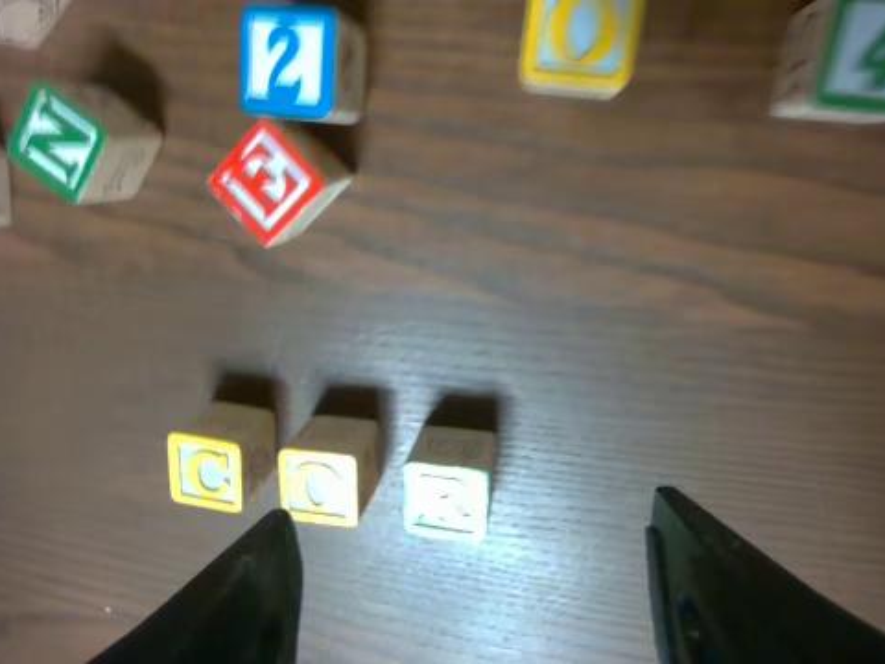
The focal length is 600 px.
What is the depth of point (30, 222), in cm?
24.1
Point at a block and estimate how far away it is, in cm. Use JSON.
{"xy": [301, 37], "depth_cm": 17.6}
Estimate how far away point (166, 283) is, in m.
0.24
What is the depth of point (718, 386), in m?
0.22
